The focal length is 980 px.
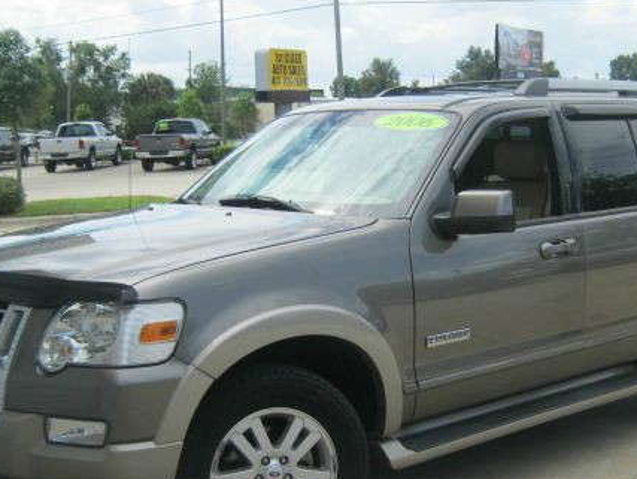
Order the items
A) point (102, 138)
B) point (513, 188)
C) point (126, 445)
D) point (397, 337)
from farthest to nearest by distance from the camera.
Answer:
point (102, 138)
point (513, 188)
point (397, 337)
point (126, 445)

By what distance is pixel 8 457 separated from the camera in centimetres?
337

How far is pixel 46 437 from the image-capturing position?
10.9 ft

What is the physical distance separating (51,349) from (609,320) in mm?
2808

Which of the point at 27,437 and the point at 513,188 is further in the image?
the point at 513,188

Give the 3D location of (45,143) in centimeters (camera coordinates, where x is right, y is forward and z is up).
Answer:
(-1018, 3728, 355)

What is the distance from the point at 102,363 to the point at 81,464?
348mm

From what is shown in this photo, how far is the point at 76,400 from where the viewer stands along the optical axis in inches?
130

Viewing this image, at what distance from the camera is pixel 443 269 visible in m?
4.11

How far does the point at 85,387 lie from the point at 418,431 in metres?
1.51

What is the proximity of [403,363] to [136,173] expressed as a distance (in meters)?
32.3

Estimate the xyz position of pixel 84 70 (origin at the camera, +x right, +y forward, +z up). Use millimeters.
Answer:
(-18837, 80539, 13553)

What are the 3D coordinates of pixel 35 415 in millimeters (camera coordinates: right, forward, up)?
(-959, 3337, -597)

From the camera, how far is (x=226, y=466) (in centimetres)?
359

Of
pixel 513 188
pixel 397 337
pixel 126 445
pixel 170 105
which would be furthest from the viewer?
pixel 170 105

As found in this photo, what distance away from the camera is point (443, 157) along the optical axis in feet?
14.2

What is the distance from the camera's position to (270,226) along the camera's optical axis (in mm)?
4041

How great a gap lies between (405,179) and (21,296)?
1.71 metres

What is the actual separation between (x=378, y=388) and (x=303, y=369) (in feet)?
1.04

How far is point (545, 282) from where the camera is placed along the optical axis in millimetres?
4511

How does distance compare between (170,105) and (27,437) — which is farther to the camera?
(170,105)

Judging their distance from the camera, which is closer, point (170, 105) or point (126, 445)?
point (126, 445)

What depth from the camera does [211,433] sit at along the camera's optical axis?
346cm
